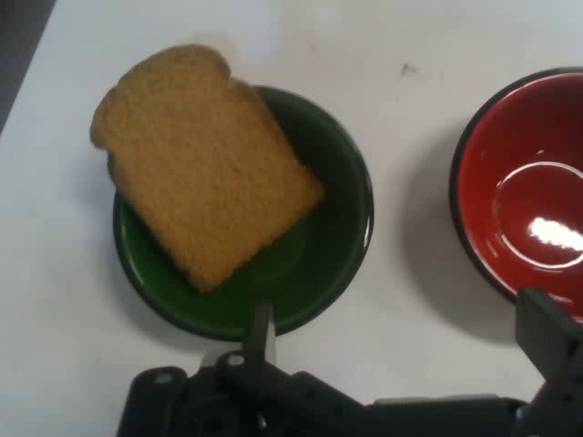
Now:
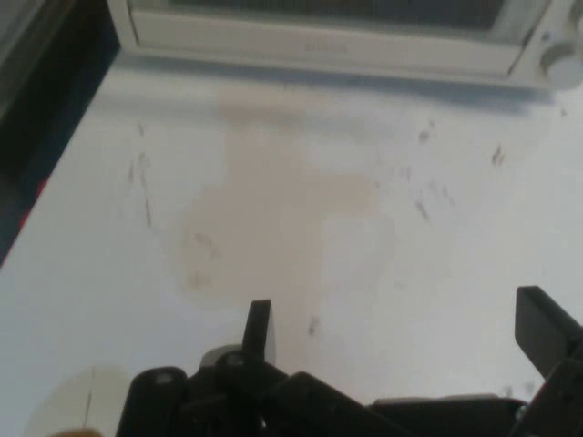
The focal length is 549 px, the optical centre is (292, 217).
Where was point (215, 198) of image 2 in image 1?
out of view
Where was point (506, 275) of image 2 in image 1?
out of view
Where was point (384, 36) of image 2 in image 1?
out of view
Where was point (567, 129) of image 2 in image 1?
out of view
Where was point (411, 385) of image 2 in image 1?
[566, 44]
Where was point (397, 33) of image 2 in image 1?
out of view
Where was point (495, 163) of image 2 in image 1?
out of view
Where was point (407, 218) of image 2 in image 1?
out of view
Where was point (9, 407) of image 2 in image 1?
[106, 78]
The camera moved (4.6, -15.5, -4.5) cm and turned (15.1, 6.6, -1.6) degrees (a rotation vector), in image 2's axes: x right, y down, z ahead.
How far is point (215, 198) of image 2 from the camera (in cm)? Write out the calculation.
In image 1: out of view, so can't triangulate
Estimated depth ~ 55.4 cm
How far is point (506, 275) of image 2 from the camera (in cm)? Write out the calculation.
In image 1: out of view, so can't triangulate
Estimated depth ~ 53.3 cm
